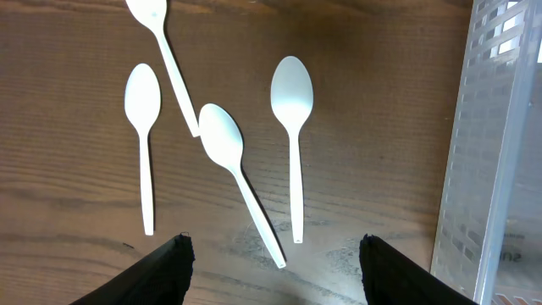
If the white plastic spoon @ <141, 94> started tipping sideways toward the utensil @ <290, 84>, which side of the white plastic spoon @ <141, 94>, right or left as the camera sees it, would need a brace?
Right.
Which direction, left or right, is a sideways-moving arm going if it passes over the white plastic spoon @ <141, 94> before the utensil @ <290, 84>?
Right.
